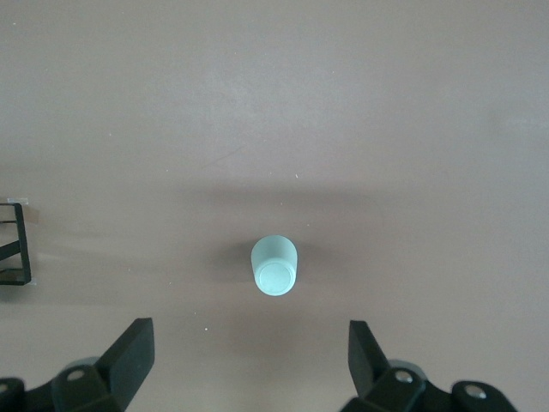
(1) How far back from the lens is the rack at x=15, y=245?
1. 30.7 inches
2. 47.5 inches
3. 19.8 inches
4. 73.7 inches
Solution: 3
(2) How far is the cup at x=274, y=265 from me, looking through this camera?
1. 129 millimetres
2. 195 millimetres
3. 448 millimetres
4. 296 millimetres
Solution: 3
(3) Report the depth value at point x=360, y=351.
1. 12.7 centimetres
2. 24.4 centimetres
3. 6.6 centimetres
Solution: 1
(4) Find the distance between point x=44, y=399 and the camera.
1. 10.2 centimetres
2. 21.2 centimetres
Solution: 1
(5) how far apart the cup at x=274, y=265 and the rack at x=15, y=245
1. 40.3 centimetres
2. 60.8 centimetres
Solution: 1
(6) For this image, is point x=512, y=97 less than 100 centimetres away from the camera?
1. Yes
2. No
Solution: 1
